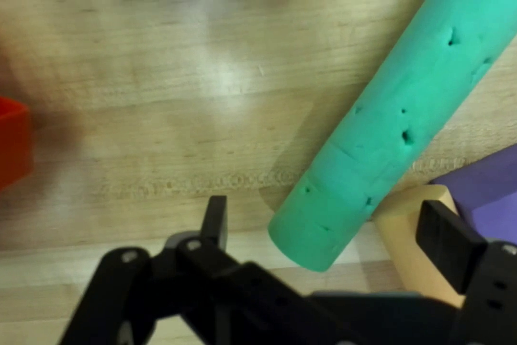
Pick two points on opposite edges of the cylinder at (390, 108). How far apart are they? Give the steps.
Actual size ~ 3.5 cm
Edges: (364, 88), (430, 141)
Apparent size = sqrt((430 - 364)**2 + (141 - 88)**2) = 85 px
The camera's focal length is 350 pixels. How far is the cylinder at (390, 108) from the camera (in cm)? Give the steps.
Depth = focal length * actual size / apparent size = 350 * 3.5 / 85 = 14.4 cm
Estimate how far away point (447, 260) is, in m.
0.14
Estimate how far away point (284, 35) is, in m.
0.17
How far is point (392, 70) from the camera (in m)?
0.14
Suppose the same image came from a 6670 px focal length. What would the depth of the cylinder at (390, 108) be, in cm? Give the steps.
Depth = focal length * actual size / apparent size = 6670 * 3.5 / 85 = 274.6 cm
